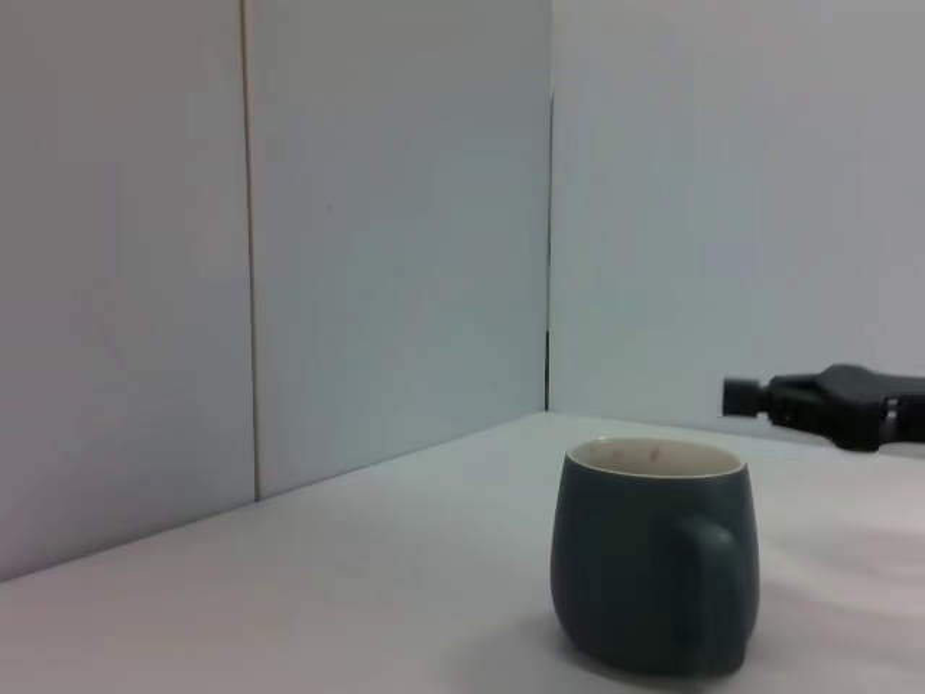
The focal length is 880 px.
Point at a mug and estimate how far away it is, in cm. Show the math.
Location: (654, 535)
Edges: (552, 557), (758, 557)
Span in pixels = 758 − 552 = 206 px
True span ≈ 9.0 cm
Depth = focal length × true span / span in pixels = 880 × 9.0 / 206 = 38.4 cm
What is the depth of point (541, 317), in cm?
91.4
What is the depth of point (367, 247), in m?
0.698
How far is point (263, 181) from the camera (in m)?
0.611
